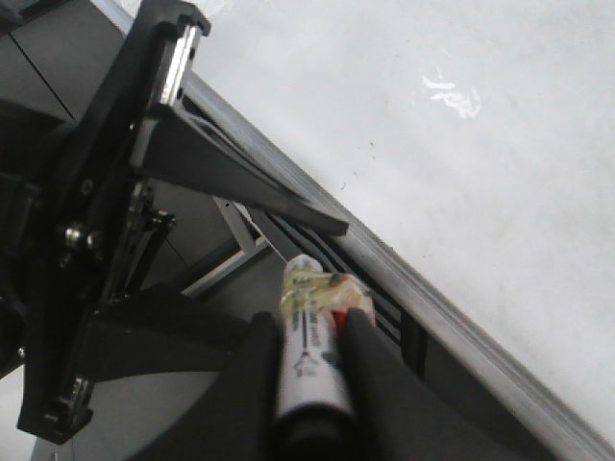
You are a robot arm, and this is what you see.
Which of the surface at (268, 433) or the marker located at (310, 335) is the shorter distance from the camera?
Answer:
the surface at (268, 433)
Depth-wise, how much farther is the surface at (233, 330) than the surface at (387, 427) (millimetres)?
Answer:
104 mm
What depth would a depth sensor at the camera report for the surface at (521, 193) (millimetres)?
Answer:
209 mm
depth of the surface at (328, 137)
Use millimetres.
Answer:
291 mm
